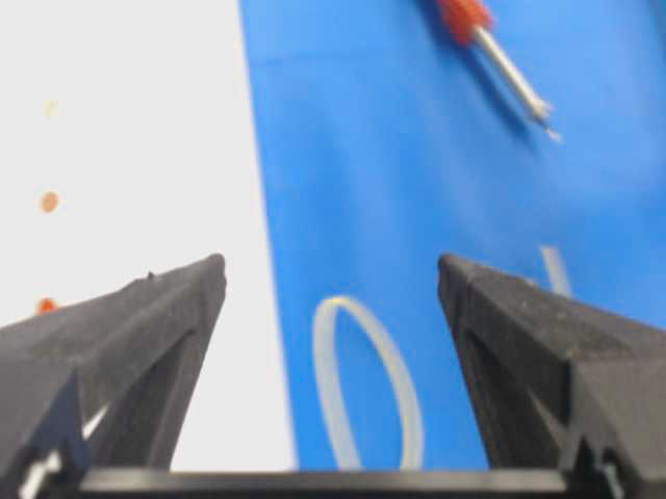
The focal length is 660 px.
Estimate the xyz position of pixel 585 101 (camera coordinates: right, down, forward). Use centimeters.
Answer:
(16.9, -9.2, 42.4)

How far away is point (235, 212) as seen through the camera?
1.239 ft

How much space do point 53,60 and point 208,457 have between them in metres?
0.256

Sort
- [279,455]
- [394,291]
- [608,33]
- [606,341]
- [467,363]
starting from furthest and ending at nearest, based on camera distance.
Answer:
[608,33] > [394,291] > [279,455] > [467,363] > [606,341]

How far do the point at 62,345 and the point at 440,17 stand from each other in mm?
412

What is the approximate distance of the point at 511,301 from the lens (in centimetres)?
11.0

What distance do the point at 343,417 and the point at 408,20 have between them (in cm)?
26.5

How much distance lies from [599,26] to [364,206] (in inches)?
8.49

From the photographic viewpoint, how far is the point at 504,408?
0.402ft

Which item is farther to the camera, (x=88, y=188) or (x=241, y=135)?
(x=241, y=135)

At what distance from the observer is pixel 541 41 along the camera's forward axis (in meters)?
0.440

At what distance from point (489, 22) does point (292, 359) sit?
0.244 meters

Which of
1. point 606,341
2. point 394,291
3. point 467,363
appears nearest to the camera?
point 606,341

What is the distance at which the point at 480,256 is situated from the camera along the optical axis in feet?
1.229

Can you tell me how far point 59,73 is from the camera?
1.318ft

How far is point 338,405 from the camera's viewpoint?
338mm

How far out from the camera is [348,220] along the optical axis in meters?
0.381

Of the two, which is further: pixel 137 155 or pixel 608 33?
pixel 608 33

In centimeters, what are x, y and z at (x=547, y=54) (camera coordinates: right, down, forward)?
(15.0, -12.6, 43.6)

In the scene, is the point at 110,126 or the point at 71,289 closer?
the point at 71,289

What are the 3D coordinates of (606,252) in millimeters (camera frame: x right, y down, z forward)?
(164, 4, 379)

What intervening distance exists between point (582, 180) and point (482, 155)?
6.2 cm

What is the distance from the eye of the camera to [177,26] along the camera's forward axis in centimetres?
43.3
